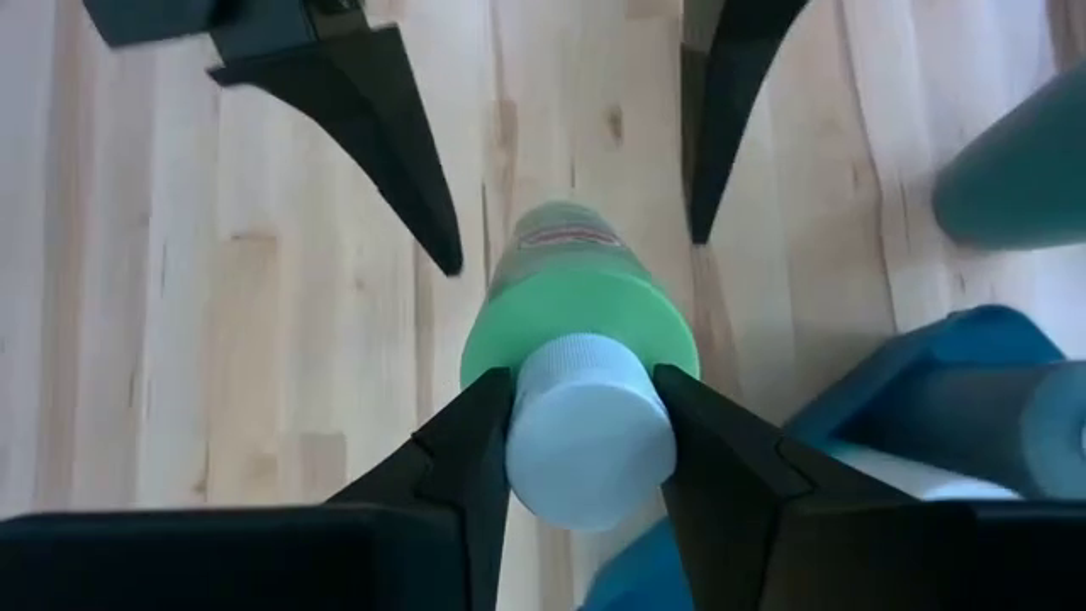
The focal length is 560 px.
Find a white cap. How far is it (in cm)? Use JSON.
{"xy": [589, 443], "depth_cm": 8.8}
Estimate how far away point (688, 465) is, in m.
0.086
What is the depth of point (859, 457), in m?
0.232
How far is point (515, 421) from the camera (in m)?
0.088
